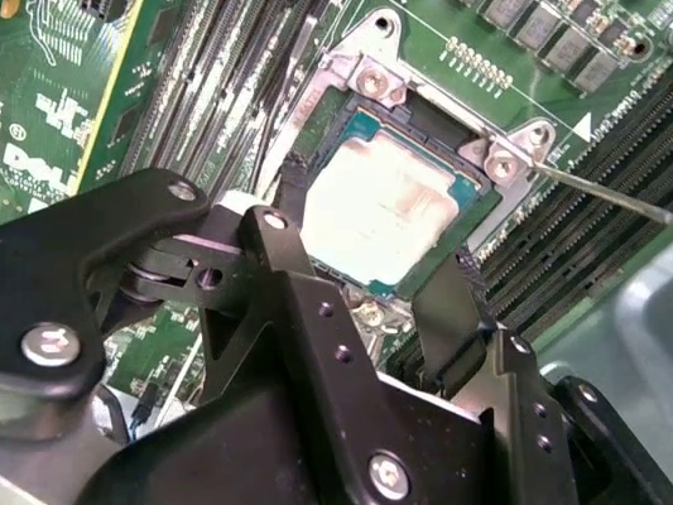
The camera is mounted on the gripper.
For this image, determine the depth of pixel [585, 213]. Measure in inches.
Somewhere near 6.2 inches.
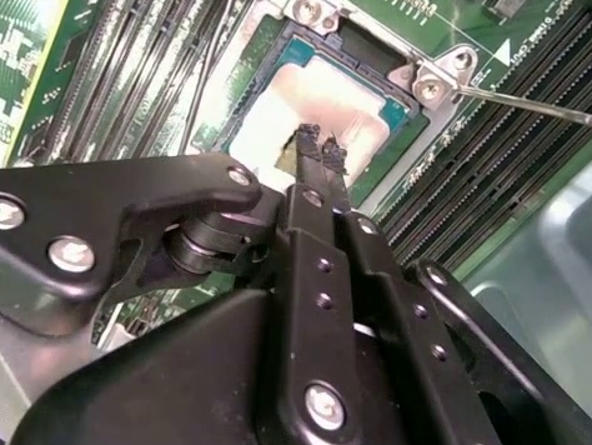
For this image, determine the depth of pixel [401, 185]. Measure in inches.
Somewhere near 7.2 inches.
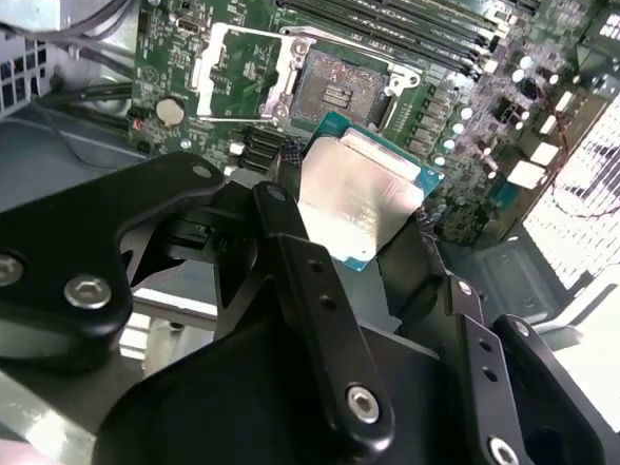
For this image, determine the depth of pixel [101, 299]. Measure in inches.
Somewhere near 2.4 inches.
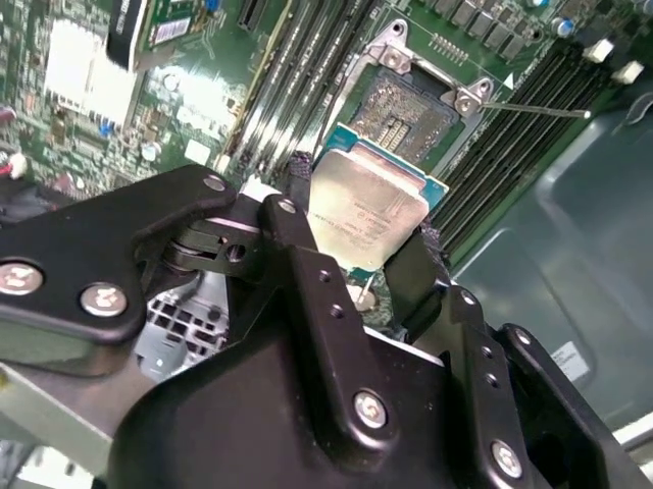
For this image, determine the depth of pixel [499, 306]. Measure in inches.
Somewhere near 9.0 inches.
